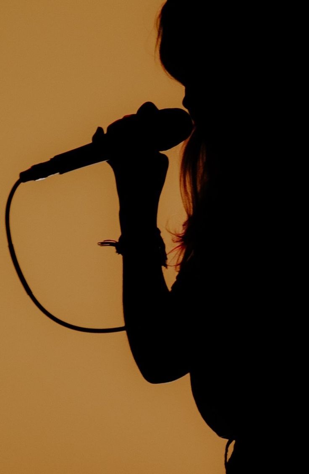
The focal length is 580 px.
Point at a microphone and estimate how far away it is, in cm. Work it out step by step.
Position in the image: (120, 140)
Endpoints: (19, 177), (189, 116)
Apparent span = sqrt((189 - 19)^2 + (177 - 116)^2) = 181 px
True span: about 23.2 cm
Distance from the camera = focal length * true span / apparent span = 580 * 23.2 / 181 = 74.3 cm
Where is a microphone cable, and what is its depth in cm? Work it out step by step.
Position in the image: (26, 285)
Endpoints: (5, 210), (80, 331)
Apparent span = sqrt((80 - 5)^2 + (331 - 210)^2) = 142 px
True span: about 21.2 cm
Distance from the camera = focal length * true span / apparent span = 580 * 21.2 / 142 = 86.6 cm
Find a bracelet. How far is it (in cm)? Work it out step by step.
Position in the image: (132, 242)
Endpoints: (98, 241), (164, 249)
Apparent span = sqrt((164 - 98)^2 + (249 - 241)^2) = 66 px
True span: about 8.9 cm
Distance from the camera = focal length * true span / apparent span = 580 * 8.9 / 66 = 78.2 cm
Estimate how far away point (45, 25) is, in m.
1.015
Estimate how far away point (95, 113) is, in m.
1.037
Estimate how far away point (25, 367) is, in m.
1.069
